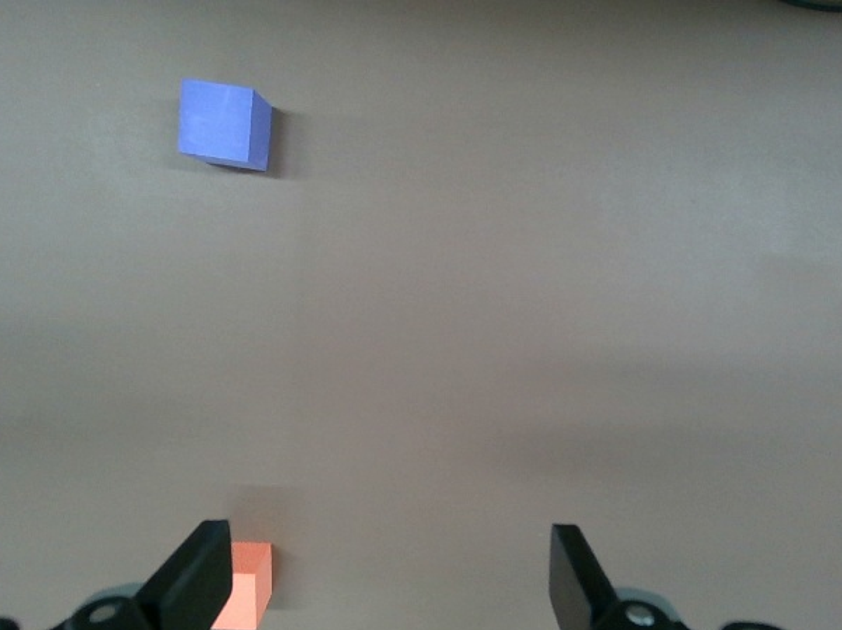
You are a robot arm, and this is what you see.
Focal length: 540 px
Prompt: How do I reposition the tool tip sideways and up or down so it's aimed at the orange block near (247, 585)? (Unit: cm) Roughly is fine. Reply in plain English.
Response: 17 cm to the left and 23 cm down.

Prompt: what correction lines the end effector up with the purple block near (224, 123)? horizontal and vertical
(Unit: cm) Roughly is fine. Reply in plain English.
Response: Move 16 cm to the left and 21 cm up.

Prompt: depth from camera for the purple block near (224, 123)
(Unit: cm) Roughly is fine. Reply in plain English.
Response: Depth: 45 cm.

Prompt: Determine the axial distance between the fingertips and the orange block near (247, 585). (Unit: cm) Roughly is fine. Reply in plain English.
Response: It's 35 cm.

